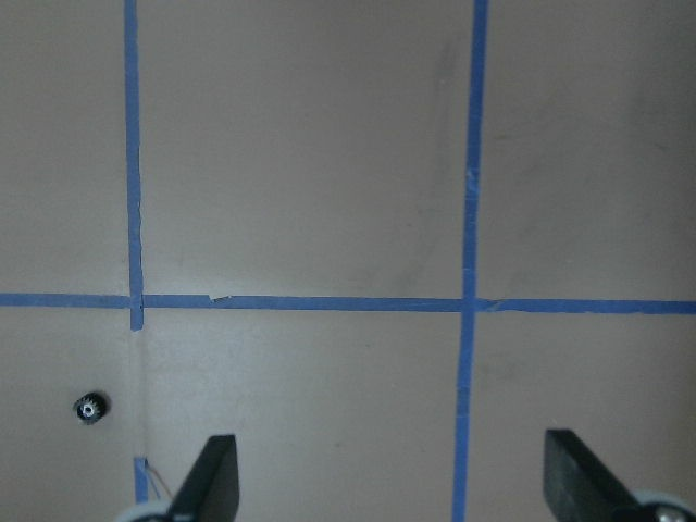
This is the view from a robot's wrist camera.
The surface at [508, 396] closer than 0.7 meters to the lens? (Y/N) Y.
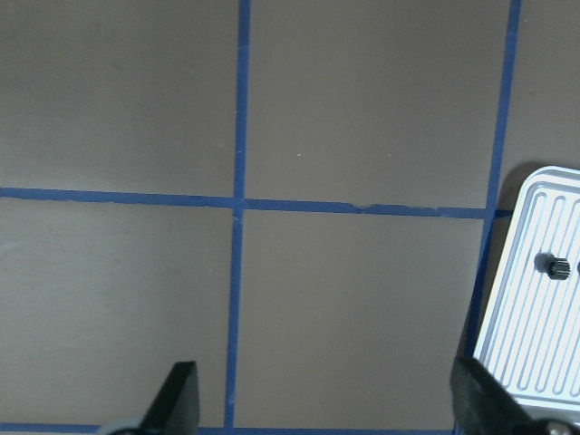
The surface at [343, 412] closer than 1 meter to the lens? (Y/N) Y.
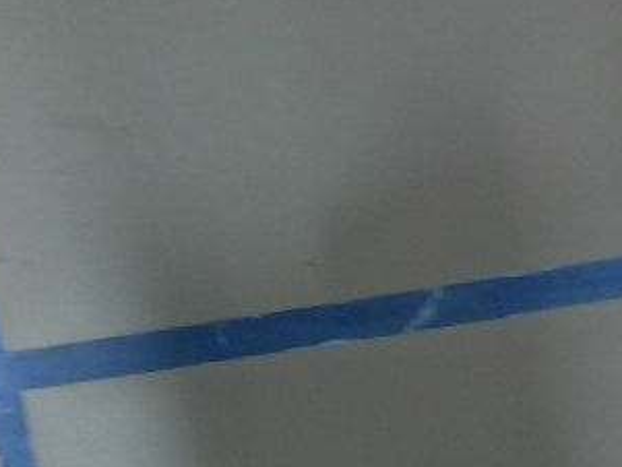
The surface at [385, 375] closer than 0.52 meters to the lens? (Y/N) Y.
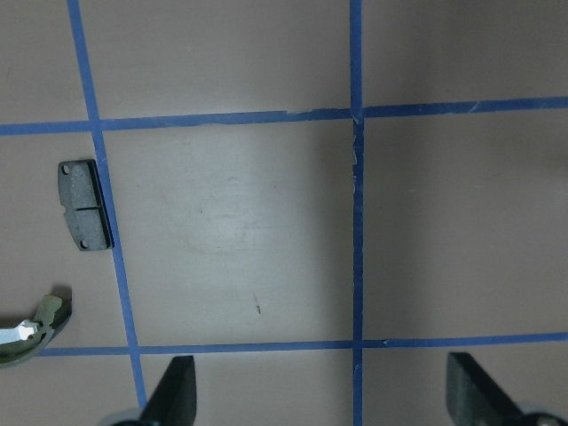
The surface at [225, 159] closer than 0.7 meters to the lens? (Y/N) Y.
